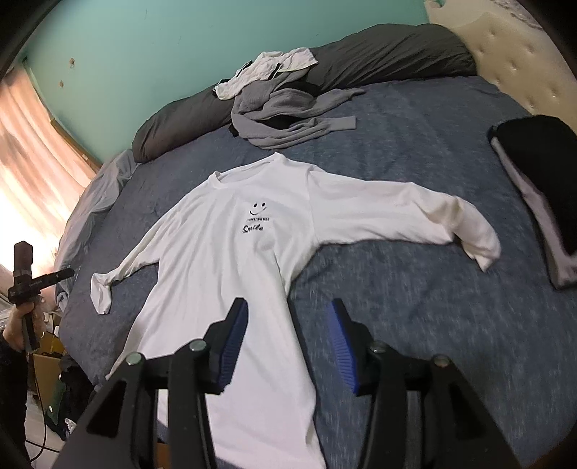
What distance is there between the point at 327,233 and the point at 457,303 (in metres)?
0.23

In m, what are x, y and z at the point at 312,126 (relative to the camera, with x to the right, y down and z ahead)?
(0.071, -0.337, 0.554)

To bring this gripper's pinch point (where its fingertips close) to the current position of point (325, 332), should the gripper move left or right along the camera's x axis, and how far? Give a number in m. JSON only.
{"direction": "right", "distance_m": 0.050}

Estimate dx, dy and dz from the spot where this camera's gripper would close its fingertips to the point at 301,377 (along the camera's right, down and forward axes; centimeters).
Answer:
(1.7, 12.9, 11.7)

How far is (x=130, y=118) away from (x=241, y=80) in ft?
3.45

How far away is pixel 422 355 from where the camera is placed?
0.20 m

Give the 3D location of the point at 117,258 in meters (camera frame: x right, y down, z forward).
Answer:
(-0.608, 0.040, 0.625)

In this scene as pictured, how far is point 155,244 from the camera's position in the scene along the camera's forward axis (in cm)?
53.3

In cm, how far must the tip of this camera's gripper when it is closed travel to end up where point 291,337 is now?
17.9

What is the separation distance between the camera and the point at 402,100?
50.6 centimetres

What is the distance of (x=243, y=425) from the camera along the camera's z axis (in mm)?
228

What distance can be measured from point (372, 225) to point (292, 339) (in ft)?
0.68

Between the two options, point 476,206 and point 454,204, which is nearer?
point 454,204

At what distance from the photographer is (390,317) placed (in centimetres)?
25.1

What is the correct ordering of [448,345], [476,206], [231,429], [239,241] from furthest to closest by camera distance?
[239,241], [476,206], [231,429], [448,345]

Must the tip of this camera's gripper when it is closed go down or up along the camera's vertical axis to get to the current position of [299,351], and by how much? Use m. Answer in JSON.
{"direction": "down", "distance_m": 0.102}

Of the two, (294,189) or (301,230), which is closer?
(301,230)

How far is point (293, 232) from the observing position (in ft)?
1.26

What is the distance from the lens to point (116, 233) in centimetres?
75.3

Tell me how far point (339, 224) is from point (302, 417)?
0.29 metres

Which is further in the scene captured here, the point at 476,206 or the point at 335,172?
the point at 335,172

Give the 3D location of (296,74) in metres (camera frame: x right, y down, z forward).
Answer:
(0.034, -0.649, 0.652)

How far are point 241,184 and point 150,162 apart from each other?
3.108 feet

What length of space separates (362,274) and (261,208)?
246mm

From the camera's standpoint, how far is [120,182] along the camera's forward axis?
1.07 metres

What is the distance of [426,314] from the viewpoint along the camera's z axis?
23.1 cm

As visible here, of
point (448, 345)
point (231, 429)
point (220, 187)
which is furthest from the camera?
point (220, 187)
